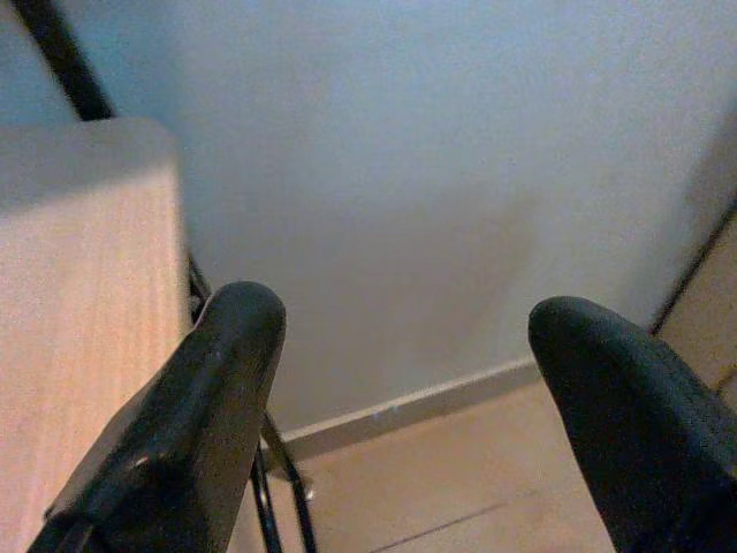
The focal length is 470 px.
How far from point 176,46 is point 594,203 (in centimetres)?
48.4

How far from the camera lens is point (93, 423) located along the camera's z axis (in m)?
0.139

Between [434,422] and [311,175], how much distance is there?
602 millimetres

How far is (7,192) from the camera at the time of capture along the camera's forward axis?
0.755ft

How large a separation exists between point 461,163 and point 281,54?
0.677 ft

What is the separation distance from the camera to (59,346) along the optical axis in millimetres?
161

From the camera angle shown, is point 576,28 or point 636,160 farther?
point 636,160

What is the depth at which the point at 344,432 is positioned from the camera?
0.822m

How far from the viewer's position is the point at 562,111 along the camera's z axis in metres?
0.457

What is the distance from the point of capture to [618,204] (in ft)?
1.930

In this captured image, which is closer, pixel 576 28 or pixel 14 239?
pixel 14 239

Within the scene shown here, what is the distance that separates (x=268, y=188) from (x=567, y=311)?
1.159ft

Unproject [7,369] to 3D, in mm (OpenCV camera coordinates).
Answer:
(-123, 30, 156)

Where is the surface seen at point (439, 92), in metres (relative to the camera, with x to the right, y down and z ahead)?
(0.057, -0.160, 0.400)

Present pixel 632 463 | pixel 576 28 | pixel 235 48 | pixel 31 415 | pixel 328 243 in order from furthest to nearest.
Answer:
pixel 328 243
pixel 576 28
pixel 235 48
pixel 31 415
pixel 632 463

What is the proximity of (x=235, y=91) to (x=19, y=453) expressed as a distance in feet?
0.910

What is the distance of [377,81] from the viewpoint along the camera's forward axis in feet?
1.223

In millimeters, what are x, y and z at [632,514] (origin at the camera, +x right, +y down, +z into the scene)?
(38, 35, 69)

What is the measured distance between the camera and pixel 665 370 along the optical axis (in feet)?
0.224

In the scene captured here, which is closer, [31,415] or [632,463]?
[632,463]

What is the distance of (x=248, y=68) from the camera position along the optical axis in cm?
33.1

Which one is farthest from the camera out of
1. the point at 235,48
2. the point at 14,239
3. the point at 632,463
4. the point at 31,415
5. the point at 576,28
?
the point at 576,28

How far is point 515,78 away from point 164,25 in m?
0.287
